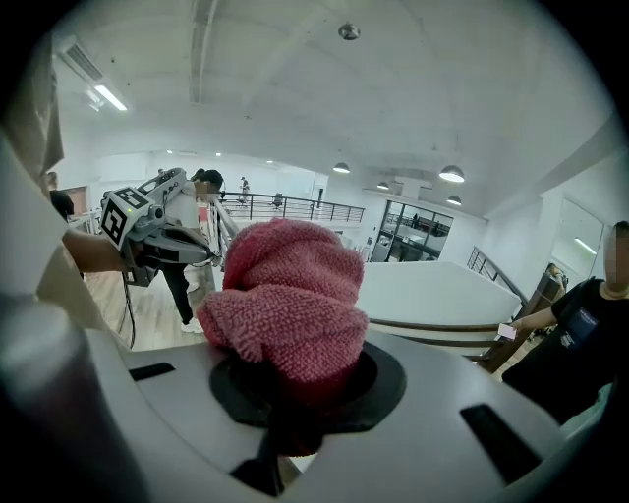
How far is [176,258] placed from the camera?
19.2 centimetres

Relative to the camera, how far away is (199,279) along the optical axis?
1858mm

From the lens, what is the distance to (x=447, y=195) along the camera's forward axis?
15.352 ft

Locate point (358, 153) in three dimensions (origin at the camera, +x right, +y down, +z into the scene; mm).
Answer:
(1794, -3625, 5083)

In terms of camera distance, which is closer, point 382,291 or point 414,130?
point 382,291

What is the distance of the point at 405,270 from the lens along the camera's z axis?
1.69m

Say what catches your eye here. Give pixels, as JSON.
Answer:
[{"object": "cloth", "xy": [295, 306]}]

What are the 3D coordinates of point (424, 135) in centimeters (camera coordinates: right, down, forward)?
(292.6, -293.2, 278.0)

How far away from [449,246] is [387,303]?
21.575ft

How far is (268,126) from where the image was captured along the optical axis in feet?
12.01

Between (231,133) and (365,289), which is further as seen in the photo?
(231,133)

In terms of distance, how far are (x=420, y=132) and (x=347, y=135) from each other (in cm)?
218.1

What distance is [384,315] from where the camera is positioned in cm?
186.1

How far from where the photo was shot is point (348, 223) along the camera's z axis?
7894 mm

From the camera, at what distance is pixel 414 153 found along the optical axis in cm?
379.2

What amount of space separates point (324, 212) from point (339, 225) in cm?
108.7

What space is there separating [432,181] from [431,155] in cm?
186.2
